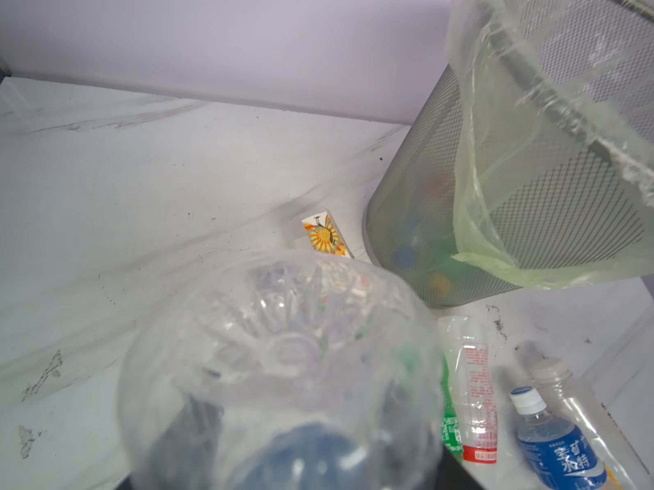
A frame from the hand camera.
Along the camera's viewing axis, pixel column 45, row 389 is 26 cm out.
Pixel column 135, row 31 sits 38 cm from the camera.
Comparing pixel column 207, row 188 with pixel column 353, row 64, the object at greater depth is pixel column 353, row 64.
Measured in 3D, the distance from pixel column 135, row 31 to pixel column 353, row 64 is 35 cm.
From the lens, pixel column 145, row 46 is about 41 cm away.
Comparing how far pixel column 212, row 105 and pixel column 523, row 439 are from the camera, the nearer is pixel column 523, row 439.
